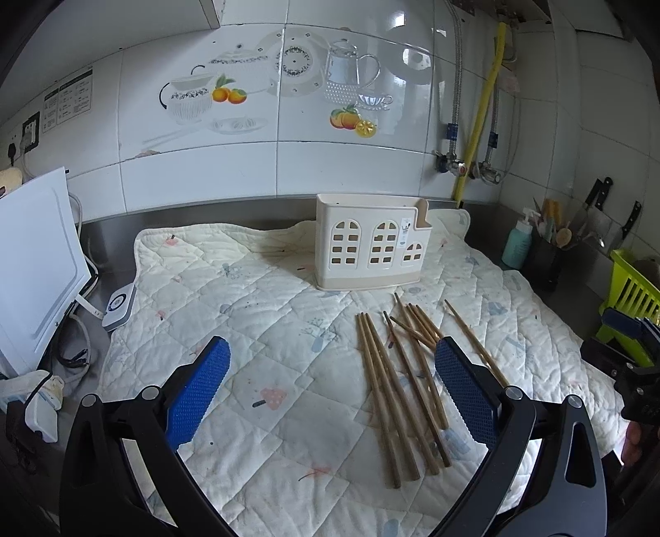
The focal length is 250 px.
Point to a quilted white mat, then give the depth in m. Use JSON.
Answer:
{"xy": [264, 314], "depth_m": 0.346}

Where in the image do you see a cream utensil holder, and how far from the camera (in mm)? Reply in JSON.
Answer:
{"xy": [371, 244], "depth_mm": 383}

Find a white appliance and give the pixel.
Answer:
[33,264]

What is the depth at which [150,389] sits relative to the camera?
63 mm

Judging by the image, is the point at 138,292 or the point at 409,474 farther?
the point at 138,292

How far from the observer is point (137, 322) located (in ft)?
0.954

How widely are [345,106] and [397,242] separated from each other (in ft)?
0.937

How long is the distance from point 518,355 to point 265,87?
23.93 inches

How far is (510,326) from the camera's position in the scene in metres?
0.341

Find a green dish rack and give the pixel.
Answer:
(631, 298)

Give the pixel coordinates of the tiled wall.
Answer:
[574,162]

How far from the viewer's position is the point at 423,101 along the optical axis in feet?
1.487

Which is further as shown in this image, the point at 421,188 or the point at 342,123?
the point at 421,188

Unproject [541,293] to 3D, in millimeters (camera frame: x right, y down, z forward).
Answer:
(495, 63, 447)

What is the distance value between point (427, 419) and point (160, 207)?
55.5cm

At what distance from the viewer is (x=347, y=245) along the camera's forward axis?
0.377 m

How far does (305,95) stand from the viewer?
395 millimetres

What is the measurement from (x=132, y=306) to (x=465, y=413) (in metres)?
0.438

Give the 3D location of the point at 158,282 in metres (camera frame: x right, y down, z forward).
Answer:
(-0.313, 0.029, 0.380)

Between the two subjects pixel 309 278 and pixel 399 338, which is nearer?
pixel 399 338

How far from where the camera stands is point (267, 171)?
452mm

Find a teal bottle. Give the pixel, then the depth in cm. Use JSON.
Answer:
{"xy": [518, 244], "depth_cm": 52.1}

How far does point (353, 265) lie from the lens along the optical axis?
39.7 centimetres
